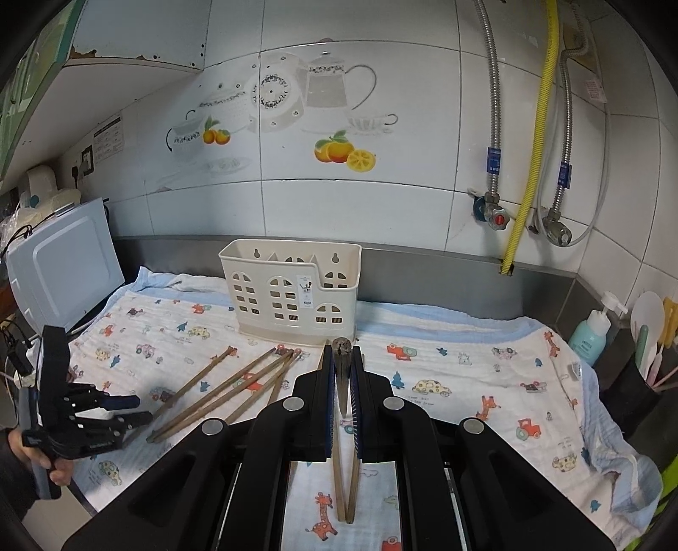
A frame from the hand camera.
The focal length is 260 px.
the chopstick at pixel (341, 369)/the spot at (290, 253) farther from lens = spot at (290, 253)
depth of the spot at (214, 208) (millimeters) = 470
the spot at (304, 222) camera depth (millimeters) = 455
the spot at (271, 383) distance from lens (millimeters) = 326
